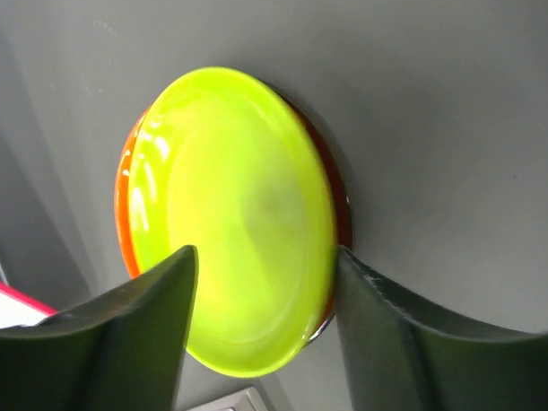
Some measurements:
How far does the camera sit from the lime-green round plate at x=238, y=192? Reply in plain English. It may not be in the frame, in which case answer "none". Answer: Its depth is about 7.0 inches.
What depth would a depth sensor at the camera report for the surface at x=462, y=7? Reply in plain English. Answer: I'd say 5.4 inches.
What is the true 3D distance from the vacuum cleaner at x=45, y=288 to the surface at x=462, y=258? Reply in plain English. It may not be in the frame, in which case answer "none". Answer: none
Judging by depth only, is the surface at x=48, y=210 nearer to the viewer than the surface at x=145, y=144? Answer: No
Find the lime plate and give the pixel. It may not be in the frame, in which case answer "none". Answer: x=245, y=220
